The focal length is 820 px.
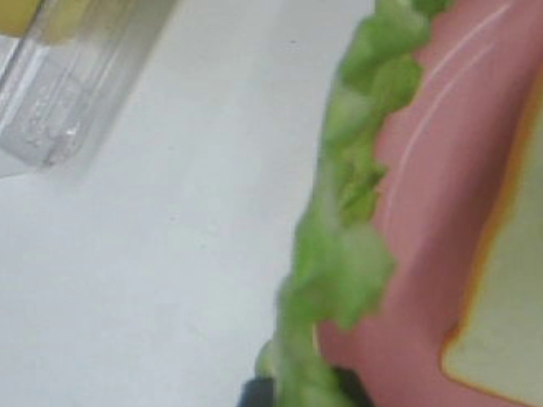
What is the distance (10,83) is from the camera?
0.757 ft

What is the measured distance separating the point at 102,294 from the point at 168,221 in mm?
35

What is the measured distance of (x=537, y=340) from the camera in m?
0.22

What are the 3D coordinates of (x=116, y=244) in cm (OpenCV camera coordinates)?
(-5.2, 1.4, 27.8)

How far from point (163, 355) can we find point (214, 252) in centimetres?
3.9

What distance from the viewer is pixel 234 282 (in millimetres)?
267

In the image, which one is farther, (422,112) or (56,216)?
(56,216)

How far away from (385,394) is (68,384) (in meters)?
0.11

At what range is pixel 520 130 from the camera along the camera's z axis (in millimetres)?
223

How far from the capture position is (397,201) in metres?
0.24

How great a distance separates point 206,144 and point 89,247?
0.179ft

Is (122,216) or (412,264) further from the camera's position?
(122,216)

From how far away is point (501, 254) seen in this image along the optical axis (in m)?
0.22

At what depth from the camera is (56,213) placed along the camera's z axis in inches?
11.19

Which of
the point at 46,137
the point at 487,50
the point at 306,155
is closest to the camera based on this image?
the point at 487,50

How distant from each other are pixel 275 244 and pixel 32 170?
89mm

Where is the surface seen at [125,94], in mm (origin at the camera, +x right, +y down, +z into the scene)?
(-48, -36, 276)

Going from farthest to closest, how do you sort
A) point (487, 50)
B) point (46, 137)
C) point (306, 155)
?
point (46, 137) → point (306, 155) → point (487, 50)

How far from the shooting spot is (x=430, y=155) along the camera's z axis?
240 millimetres

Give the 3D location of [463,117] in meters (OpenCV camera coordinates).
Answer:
(0.055, -0.025, 0.237)

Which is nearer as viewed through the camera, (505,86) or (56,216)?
(505,86)

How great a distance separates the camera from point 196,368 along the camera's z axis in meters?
0.27

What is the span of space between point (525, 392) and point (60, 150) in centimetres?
16.8
